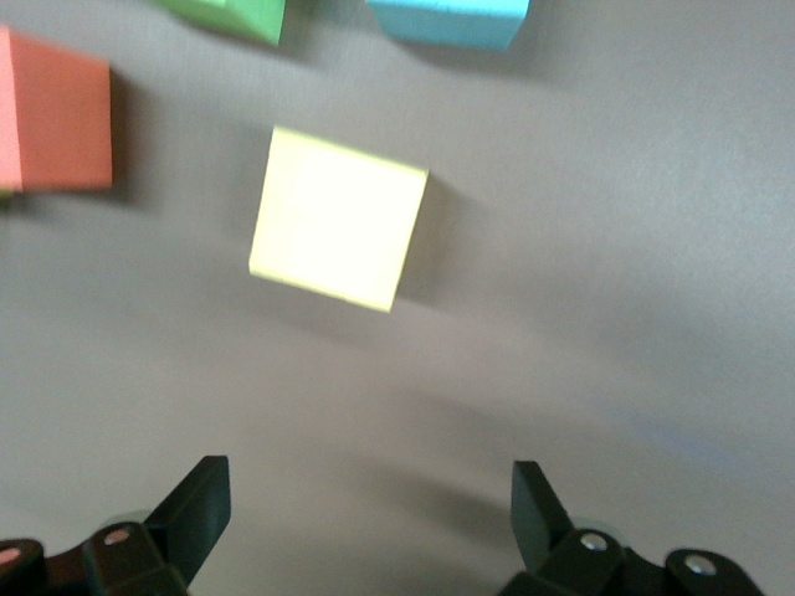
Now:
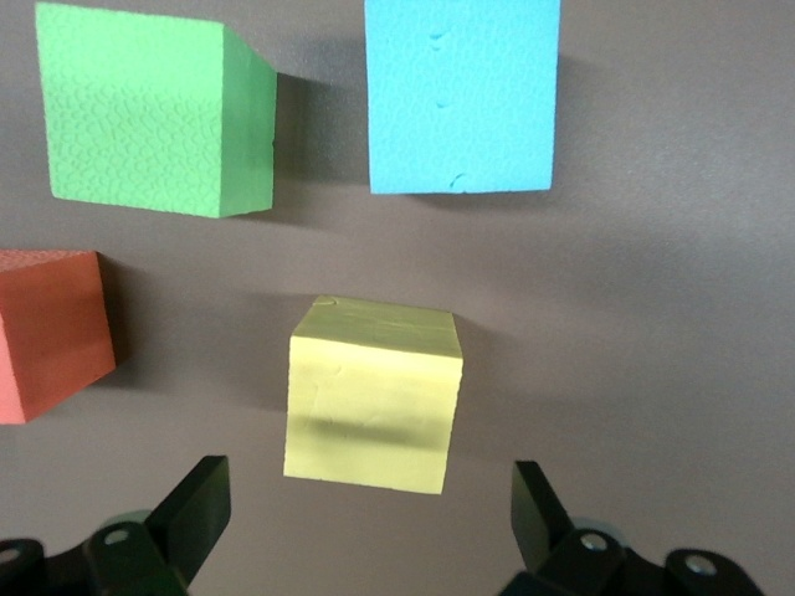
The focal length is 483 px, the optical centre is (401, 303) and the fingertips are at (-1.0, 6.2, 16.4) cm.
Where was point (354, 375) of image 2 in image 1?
[323, 179]
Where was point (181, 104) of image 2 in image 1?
out of view
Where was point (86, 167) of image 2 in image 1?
out of view
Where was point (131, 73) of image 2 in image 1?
out of view
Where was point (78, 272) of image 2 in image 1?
[90, 70]
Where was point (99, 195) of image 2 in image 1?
out of view
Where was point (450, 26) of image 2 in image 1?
out of view
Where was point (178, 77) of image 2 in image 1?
out of view
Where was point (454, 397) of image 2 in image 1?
[413, 215]
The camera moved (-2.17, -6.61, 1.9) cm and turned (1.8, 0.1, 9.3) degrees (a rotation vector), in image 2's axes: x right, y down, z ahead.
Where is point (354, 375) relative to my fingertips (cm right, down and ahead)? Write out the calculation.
In image 1: (323, 179)
Lens distortion: small
Corrected for the turn = (323, 179) rotated by (-1.8, -0.1, -9.3) degrees = (305, 209)
Parallax in y = 209 - 375 = -166 px
Pixels from centre = 209 - 303 = -94 px
Depth = (focal length · move down - pixels from centre · move ahead) / parallax = (483 · (-6.61) - (-94) · 1.9) / (-166) = (-3192.63 - (-178.6)) / (-166) = -3014.03 / (-166) = 18.2 cm
Right of the camera = (x - centre x) · depth / focal length = (354 - 401) · 18.2 / 483 = -1.8 cm
Down from the camera = (y - centre y) · depth / focal length = (375 - 303) · 18.2 / 483 = 2.7 cm
Offset = (right, down, depth) - fingertips = (-1.8, 2.7, 18.2) - (-1.0, 6.2, 16.4) = (-0.8, -3.5, 1.8) cm
Between the fingers? no
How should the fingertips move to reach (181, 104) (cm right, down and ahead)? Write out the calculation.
In image 1: out of view, so can't triangulate
Depth by eye ≈ 15.6 cm
Right of the camera = (x - centre x) · depth / focal length = (181 - 401) · 15.6 / 483 = -7.1 cm
Down from the camera = (y - centre y) · depth / focal length = (104 - 303) · 15.6 / 483 = -6.4 cm
Offset = (right, down, depth) - fingertips = (-7.1, -6.4, 15.6) - (-1.0, 6.2, 16.4) = (-6.1, -12.6, -0.8) cm
Between the fingers? no
